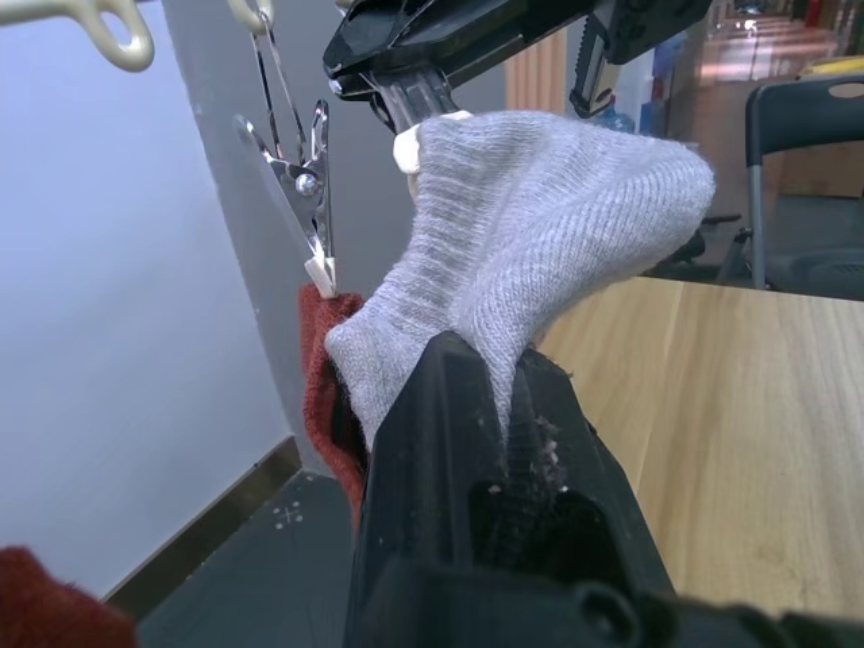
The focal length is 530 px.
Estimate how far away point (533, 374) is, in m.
0.077
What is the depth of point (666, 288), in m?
0.538
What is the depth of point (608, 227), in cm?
8.3
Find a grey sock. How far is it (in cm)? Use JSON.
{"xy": [540, 218], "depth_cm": 9.5}
